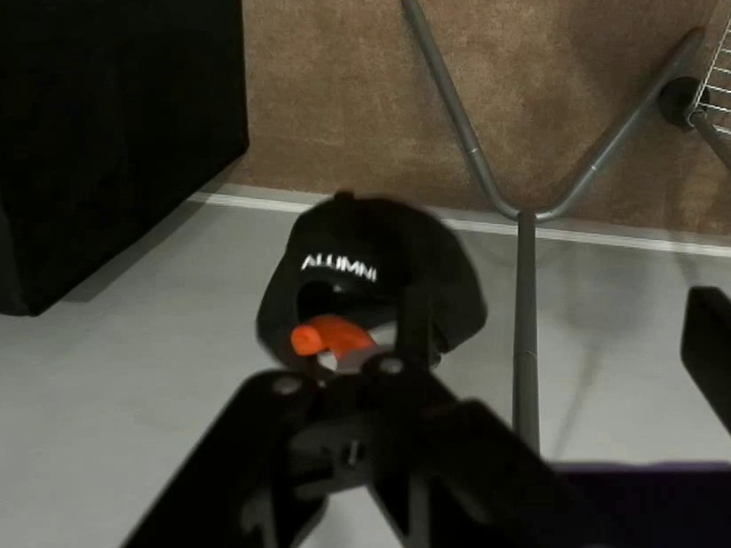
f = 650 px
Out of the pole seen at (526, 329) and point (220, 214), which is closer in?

the pole seen at (526, 329)

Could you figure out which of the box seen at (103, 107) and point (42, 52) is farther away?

the box seen at (103, 107)

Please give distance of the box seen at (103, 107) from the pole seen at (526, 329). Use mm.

615 mm

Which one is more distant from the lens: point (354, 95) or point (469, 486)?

point (354, 95)

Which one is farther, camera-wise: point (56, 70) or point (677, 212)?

point (677, 212)

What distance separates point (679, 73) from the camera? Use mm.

1128 mm

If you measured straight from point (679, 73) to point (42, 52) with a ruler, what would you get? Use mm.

1001 mm

